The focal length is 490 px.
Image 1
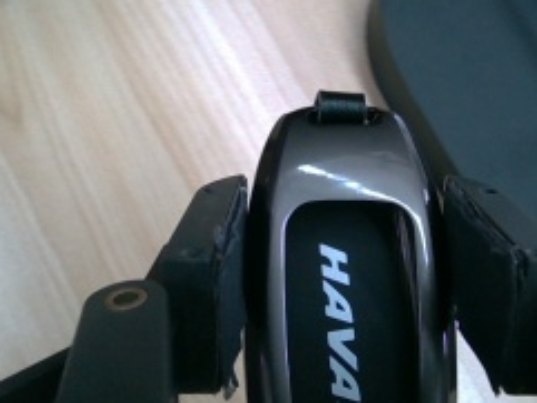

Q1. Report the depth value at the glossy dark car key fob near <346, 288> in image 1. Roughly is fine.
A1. Roughly 9 cm.

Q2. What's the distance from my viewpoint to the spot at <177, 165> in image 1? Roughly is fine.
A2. About 24 cm.

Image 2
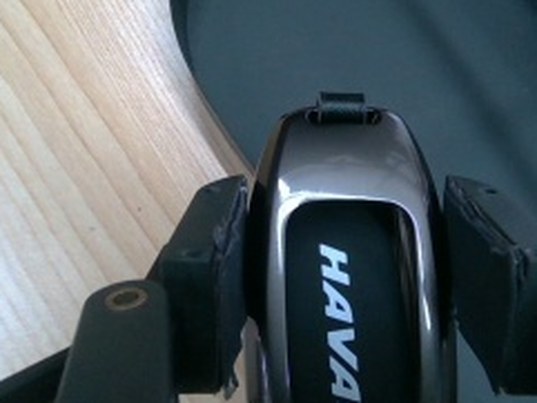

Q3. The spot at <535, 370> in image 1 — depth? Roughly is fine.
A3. It's 7 cm away.

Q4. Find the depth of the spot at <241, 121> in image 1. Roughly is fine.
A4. Somewhere near 24 cm.

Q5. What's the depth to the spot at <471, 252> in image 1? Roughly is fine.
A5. Approximately 8 cm.

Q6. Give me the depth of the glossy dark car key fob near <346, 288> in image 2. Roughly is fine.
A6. Looks like 9 cm.

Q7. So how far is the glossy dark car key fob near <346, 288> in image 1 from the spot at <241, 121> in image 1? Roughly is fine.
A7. Looks like 17 cm.

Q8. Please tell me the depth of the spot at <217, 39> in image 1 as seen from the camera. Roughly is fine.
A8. About 25 cm from the camera.

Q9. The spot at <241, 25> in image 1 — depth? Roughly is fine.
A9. The camera is 25 cm from the spot at <241, 25> in image 1.

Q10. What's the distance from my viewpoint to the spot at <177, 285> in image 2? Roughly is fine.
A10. About 7 cm.

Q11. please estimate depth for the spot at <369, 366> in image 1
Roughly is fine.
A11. Approximately 8 cm.

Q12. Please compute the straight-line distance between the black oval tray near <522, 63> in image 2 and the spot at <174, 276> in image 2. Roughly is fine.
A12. That's roughly 18 cm.

